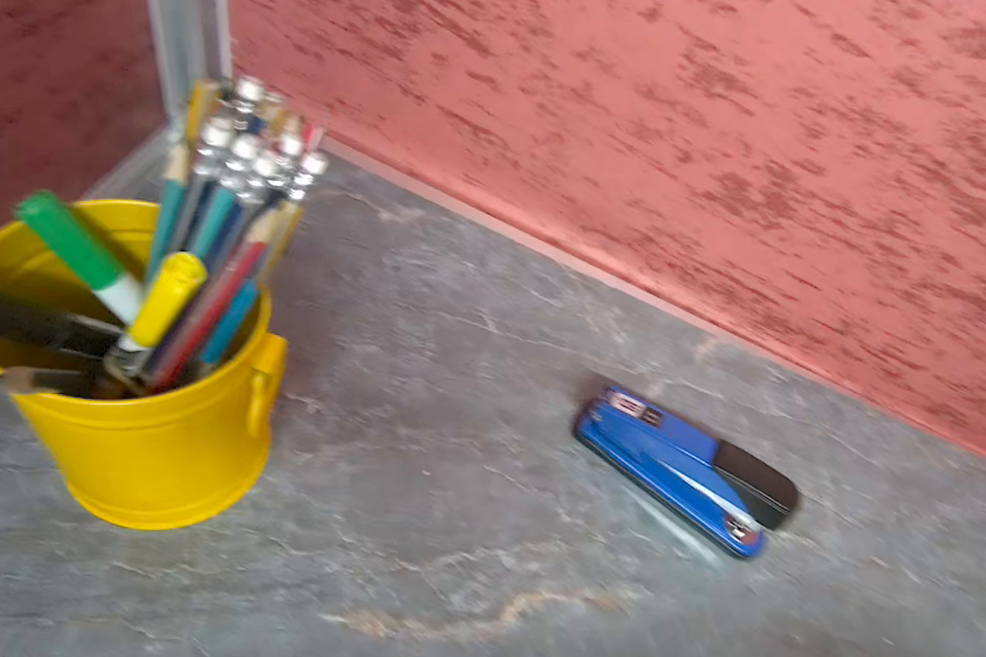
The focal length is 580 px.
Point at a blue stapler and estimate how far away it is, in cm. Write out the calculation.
Pixel: (714, 483)
Endpoints: (595, 398), (775, 527)
Apparent size = sqrt((775 - 595)^2 + (527 - 398)^2) = 221 px
True size: about 14.2 cm
Distance from the camera = focal length * true size / apparent size = 580 * 14.2 / 221 = 37.3 cm
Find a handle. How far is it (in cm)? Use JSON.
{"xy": [270, 352], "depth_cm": 24.1}
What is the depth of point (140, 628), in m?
0.26
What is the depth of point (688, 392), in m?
0.47
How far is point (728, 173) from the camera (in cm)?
44.0
